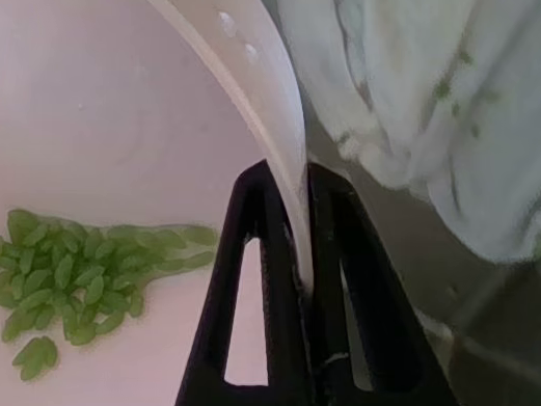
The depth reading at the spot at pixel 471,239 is 0.429 m.
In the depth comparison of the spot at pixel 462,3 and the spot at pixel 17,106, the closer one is the spot at pixel 17,106.
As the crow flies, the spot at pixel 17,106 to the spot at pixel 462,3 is 0.243 m.
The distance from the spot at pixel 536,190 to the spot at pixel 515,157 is 0.022 m.
